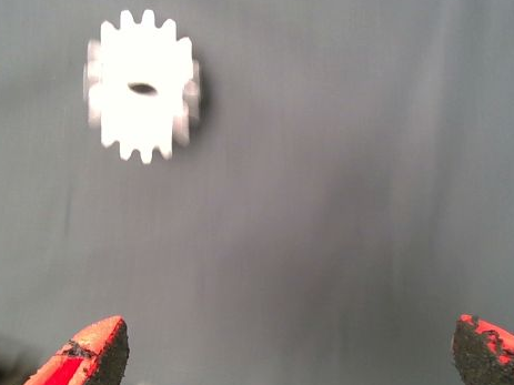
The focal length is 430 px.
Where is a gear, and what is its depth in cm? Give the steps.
Location: (141, 70)
Edges: (142, 14), (142, 161)
Apparent size = 161 - 14 = 147 px
True size ≈ 7.1 cm
Distance = focal length × true size / apparent size = 430 × 7.1 / 147 = 20.8 cm
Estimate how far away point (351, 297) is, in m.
0.253
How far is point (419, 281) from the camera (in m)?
0.254
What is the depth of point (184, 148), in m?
0.226
